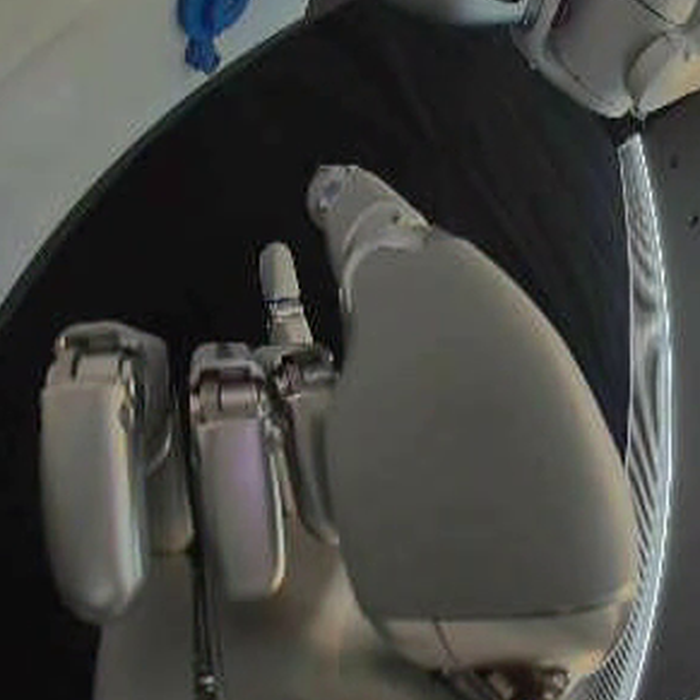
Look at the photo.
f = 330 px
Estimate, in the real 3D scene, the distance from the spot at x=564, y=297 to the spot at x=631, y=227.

1147 millimeters.

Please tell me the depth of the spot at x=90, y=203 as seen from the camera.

192 millimeters.

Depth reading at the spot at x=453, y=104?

943 millimeters.

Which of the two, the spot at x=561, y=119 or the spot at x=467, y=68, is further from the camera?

The spot at x=561, y=119.

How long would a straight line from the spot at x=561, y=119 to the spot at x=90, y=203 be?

1970 millimeters.

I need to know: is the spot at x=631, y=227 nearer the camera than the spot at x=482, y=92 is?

No.

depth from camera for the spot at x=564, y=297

1041 millimeters.

